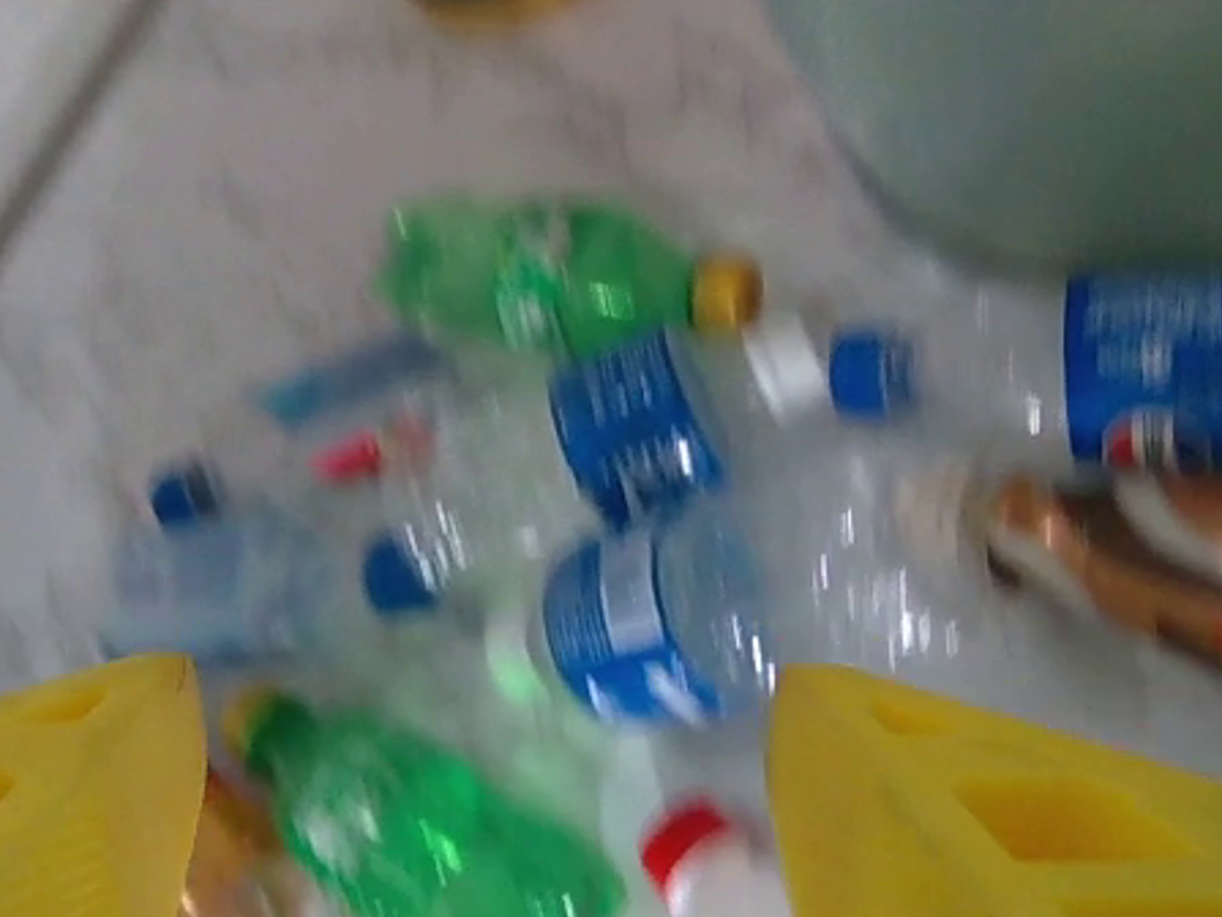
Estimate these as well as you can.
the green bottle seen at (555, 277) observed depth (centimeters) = 40.1
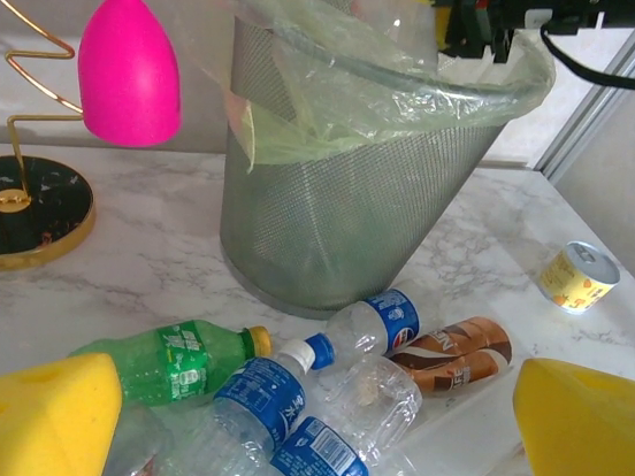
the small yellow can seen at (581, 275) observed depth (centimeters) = 55.6
